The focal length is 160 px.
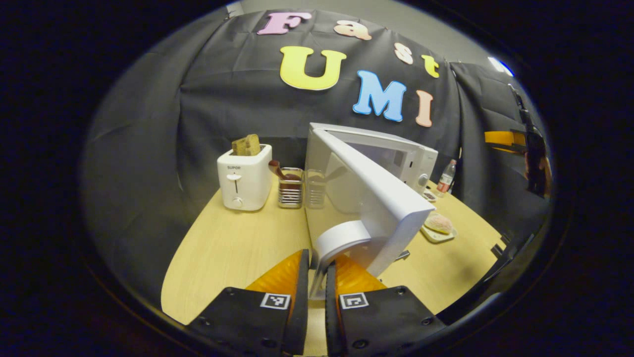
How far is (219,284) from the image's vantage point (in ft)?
0.653

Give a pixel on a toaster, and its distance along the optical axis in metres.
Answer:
(244, 178), 0.383 metres

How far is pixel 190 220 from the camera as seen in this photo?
69.9 centimetres

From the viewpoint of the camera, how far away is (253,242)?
333mm

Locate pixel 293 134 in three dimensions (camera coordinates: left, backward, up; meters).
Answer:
(0.110, -0.720, 0.264)

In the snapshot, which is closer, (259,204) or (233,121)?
(259,204)

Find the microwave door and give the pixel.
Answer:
(371, 198)

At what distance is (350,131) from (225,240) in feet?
1.452

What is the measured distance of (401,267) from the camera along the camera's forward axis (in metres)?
0.286

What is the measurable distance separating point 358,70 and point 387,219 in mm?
901

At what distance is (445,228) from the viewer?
1.313 feet

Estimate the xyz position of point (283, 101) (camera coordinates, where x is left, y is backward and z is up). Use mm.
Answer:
(155, -635, 424)

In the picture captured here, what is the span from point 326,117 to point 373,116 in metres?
0.274

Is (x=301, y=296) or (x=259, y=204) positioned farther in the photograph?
(x=259, y=204)

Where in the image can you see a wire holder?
(290,188)

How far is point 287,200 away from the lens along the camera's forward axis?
477 mm

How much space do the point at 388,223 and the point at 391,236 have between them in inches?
0.41

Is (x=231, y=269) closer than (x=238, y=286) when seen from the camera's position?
No

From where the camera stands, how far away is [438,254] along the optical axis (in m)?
0.312

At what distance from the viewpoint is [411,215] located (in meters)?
0.081

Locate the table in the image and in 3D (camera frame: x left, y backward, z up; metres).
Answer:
(233, 248), at (0.194, -0.301, -0.171)
